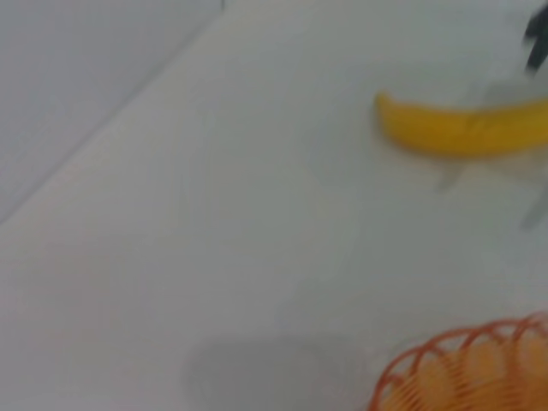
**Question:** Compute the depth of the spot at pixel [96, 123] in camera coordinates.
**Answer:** 54.2 centimeters

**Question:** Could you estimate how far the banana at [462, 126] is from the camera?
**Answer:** 44.3 centimeters

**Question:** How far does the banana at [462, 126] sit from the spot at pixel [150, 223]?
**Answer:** 27.6 centimeters

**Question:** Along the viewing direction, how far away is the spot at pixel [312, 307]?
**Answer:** 36.9 centimeters

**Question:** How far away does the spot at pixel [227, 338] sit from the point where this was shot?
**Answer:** 35.9 centimeters

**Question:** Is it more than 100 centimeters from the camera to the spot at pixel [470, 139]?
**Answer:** no

